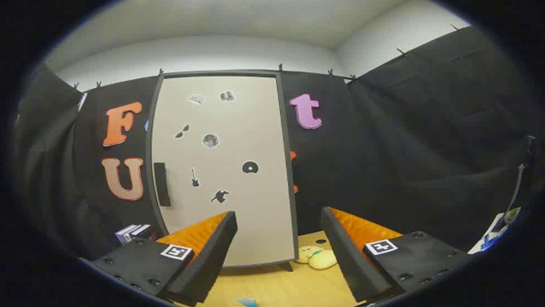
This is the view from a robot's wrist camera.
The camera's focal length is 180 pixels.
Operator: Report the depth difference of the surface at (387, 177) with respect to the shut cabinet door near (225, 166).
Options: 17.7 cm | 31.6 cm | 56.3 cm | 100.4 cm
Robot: 56.3 cm
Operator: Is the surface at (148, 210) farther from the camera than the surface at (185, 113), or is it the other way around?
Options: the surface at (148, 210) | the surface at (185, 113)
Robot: the surface at (148, 210)
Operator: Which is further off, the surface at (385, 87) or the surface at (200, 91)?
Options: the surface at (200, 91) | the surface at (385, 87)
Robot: the surface at (385, 87)
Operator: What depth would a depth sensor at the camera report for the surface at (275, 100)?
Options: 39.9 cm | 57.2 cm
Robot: 57.2 cm
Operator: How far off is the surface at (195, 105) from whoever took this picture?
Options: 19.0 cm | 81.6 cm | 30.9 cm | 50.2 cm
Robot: 50.2 cm
